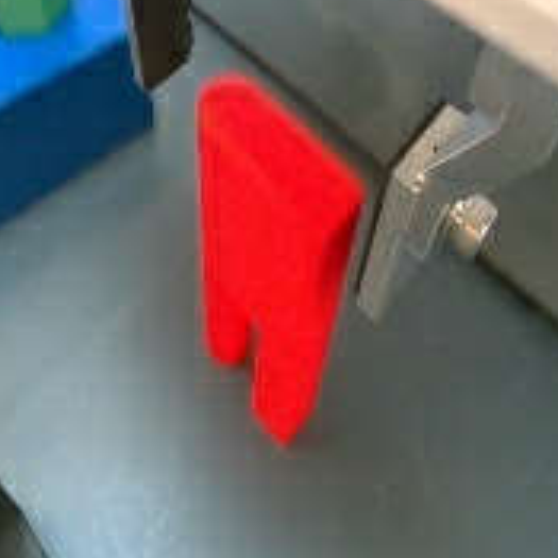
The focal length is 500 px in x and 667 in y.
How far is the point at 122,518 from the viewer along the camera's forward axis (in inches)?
7.30

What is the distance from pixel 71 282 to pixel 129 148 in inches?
2.78

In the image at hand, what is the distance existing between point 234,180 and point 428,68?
0.16 meters

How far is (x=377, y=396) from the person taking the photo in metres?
0.22

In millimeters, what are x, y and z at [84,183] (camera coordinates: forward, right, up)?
(256, -103, 38)

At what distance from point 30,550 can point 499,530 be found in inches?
6.84

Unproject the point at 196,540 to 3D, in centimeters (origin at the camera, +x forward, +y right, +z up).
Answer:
(18.5, -3.1, -7.3)

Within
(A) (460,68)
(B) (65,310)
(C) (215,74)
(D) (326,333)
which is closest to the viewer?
(D) (326,333)

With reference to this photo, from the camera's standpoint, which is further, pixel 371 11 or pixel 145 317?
pixel 371 11

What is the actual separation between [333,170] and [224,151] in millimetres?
30

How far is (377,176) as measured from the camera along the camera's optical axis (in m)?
0.27

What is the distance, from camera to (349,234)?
0.438 feet

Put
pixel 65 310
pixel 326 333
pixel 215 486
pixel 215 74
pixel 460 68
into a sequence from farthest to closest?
pixel 215 74
pixel 460 68
pixel 65 310
pixel 215 486
pixel 326 333

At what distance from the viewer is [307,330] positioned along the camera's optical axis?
15.0 cm

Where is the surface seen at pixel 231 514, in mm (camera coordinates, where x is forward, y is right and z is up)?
(190, -18, -67)

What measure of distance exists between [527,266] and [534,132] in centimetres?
16.6

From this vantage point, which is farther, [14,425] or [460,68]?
[460,68]

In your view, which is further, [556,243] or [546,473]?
[556,243]

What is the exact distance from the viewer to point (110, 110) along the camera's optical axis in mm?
251

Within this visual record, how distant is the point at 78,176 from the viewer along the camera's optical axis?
0.843 feet

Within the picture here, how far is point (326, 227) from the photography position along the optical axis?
0.407 ft

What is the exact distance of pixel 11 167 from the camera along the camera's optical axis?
22.6 cm

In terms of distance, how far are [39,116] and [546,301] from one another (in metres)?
0.24
